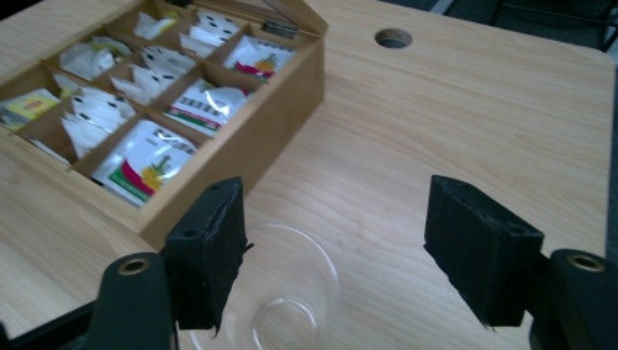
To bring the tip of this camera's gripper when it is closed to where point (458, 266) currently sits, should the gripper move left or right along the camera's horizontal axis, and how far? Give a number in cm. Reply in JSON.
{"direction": "right", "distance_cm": 3.1}

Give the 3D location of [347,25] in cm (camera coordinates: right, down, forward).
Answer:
(5.5, -21.0, 44.5)

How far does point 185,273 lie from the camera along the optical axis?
68 mm

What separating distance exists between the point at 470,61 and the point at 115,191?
1.320ft

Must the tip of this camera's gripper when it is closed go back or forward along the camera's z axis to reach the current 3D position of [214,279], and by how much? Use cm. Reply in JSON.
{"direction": "back", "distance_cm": 4.1}

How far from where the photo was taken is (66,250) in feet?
0.858

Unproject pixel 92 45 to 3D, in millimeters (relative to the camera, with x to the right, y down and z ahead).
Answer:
(-217, -130, 316)

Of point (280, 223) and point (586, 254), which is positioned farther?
point (280, 223)

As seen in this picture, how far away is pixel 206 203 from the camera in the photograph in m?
0.083

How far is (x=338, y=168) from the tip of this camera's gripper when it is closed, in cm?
19.0

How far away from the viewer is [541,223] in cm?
26.0

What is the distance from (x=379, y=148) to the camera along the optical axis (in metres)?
0.313

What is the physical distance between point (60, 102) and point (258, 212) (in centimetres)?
18.3

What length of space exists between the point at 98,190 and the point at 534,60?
0.473m

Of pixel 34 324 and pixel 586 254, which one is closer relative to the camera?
pixel 586 254

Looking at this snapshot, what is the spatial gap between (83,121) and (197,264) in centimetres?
24.4

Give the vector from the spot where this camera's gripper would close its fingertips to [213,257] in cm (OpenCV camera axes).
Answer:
(-3.0, 1.2, -4.1)

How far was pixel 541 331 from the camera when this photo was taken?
0.213 feet

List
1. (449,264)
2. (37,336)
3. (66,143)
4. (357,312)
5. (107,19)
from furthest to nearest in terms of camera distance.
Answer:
(107,19)
(66,143)
(357,312)
(449,264)
(37,336)

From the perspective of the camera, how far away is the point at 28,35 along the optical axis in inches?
18.02

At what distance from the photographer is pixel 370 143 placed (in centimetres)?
31.7

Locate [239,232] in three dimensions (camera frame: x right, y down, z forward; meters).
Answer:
(-0.020, 0.017, 0.092)

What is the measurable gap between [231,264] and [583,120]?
39.5cm

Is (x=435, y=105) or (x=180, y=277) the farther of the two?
(x=435, y=105)

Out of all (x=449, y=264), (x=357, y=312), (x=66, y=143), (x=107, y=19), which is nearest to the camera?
(x=449, y=264)

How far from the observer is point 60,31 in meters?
0.461

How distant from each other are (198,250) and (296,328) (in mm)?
181
